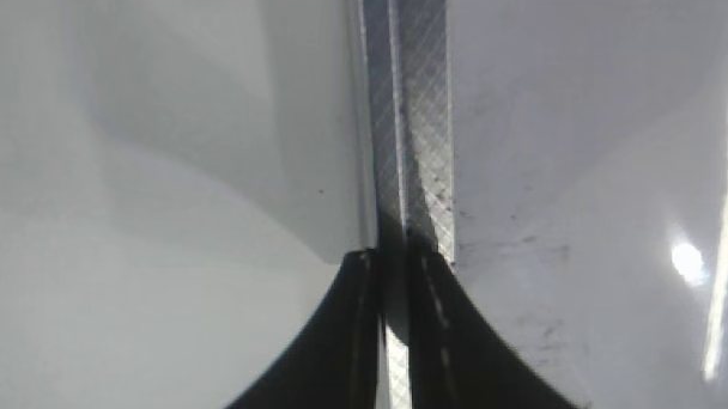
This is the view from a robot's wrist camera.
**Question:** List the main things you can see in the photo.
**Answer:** Dark gripper fingers, pale smooth surfaces, a textured metallic strip

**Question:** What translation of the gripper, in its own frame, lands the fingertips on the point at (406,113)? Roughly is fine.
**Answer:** Right 0.00 meters, up 0.04 meters and forward 0.00 meters

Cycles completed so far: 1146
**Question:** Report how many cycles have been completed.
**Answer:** 1146 cycles

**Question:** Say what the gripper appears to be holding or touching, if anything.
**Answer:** Unclear; its tips are at or near a long metallic strip

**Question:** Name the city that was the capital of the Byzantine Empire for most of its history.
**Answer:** Constantinople

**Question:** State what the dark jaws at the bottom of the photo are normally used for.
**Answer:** Gripping and holding objects

